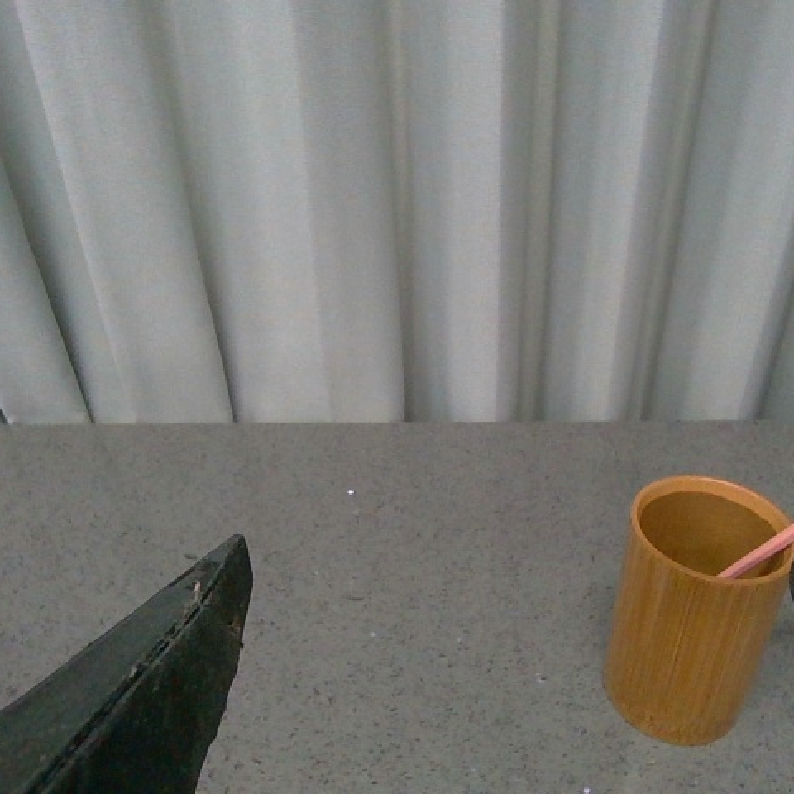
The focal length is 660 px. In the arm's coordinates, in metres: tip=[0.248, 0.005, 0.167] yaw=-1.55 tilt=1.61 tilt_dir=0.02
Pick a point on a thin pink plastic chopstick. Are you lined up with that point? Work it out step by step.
Thin pink plastic chopstick: at (778, 538)
Spot straight below the gripper: below the image
Gap right in the image ~ 0.148 m
Gap up in the image ~ 0.178 m
Image right, in the arm's axes = (cos(yaw), sin(yaw)) = (cos(-1.55), sin(-1.55)) = (0.021, -1.000)
Image up, in the arm's axes = (-sin(yaw), cos(yaw)) = (1.000, 0.021)
Move = gap right * image right + gap up * image up = 0.148 * (0.021, -1.000) + 0.178 * (1.000, 0.021) = (0.181, -0.144) m
New position = tip + move = (0.248, 0.005) + (0.181, -0.144) = (0.429, -0.139) m
Length of the move = sqrt(0.181**2 + (-0.144)**2) = 0.231 m
Lined up (within 0.02 m)? 0.231 >= 0.02, so no
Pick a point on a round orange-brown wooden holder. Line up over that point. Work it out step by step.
Round orange-brown wooden holder: at (690, 629)
Spot straight below the gripper: below the image
Gap right in the image ~ 0.104 m
Gap up in the image ~ 0.158 m
Image right, in the arm's axes = (cos(yaw), sin(yaw)) = (cos(-1.55), sin(-1.55)) = (0.021, -1.000)
Image up, in the arm's axes = (-sin(yaw), cos(yaw)) = (1.000, 0.021)
Move = gap right * image right + gap up * image up = 0.104 * (0.021, -1.000) + 0.158 * (1.000, 0.021) = (0.160, -0.101) m
New position = tip + move = (0.248, 0.005) + (0.160, -0.101) = (0.408, -0.096) m
Length of the move = sqrt(0.160**2 + (-0.101)**2) = 0.189 m
Already lined up (within 0.02 m)? 0.189 >= 0.02, so no
